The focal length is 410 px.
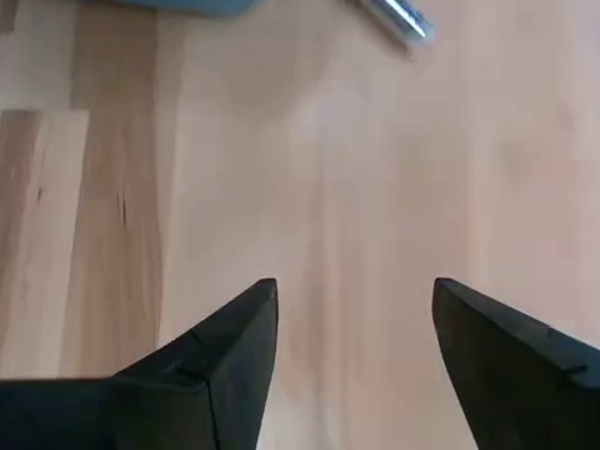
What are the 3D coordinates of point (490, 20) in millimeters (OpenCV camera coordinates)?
(88, -95, 182)

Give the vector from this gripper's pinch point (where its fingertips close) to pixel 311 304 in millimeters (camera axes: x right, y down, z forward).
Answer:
(-11, 15, 64)

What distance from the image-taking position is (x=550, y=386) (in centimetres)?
5.7

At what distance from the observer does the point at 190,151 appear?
0.188 metres

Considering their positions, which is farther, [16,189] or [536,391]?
[16,189]

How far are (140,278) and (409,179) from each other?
4.96 inches

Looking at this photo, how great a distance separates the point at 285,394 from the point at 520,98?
0.165 meters

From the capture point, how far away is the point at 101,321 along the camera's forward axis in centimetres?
18.1

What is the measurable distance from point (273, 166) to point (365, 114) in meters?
0.048

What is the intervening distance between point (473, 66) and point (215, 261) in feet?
0.477

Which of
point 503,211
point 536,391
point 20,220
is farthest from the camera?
point 20,220

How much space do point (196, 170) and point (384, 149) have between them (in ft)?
0.279

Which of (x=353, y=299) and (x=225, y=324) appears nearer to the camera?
(x=225, y=324)

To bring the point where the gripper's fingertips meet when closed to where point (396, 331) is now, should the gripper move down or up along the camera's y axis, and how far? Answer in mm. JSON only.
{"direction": "down", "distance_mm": 26}

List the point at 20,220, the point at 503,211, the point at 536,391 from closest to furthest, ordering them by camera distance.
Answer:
the point at 536,391 → the point at 503,211 → the point at 20,220

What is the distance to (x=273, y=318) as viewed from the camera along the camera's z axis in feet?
0.314

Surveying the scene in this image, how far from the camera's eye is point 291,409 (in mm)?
167

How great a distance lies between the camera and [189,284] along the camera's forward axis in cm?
17.9

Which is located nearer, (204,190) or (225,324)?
(225,324)

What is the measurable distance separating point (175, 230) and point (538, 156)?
0.163m

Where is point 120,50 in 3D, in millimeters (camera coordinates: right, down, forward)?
(-86, -84, 199)

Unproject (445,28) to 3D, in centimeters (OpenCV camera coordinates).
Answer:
(6.8, -9.1, 18.3)

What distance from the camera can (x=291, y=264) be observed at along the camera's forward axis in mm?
176

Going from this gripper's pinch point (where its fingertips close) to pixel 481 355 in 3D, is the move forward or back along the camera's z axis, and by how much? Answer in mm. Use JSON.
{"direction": "back", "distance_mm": 31}

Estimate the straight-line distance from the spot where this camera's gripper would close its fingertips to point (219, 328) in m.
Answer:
0.045

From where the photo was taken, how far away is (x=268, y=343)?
0.092m

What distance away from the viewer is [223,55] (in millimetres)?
193
